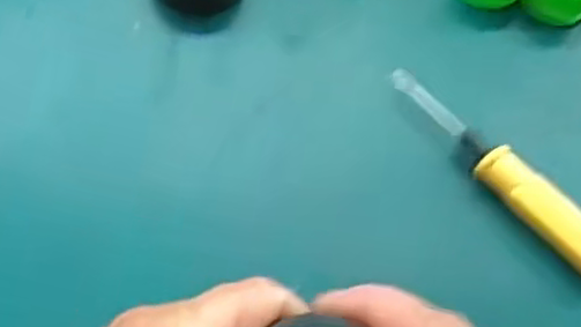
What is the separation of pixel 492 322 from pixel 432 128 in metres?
0.088

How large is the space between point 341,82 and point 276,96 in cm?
3.2

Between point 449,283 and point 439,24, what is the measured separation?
0.474 feet

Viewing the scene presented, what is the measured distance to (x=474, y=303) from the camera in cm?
32.9

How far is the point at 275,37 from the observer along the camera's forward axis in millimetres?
387

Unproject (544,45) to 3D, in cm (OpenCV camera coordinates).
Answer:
(12.9, -6.1, 41.9)

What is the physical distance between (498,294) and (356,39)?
14.0cm

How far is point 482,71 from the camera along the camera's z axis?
400 mm

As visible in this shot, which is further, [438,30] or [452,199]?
[438,30]

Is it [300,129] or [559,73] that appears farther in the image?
[559,73]

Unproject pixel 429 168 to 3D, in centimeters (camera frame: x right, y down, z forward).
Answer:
(6.0, 0.2, 35.4)

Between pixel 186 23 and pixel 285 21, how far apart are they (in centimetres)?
5.0

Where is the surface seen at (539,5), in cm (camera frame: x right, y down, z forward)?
(12.5, -8.0, 41.3)

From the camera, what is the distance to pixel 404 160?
356mm

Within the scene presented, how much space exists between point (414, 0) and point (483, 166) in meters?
0.113

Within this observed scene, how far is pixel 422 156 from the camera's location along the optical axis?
0.356 m

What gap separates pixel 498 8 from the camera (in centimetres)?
41.6

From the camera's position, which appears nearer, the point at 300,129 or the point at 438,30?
the point at 300,129

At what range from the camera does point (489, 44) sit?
1.353 feet

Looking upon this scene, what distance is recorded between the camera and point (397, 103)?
0.370 metres

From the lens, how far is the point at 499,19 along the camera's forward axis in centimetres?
41.9
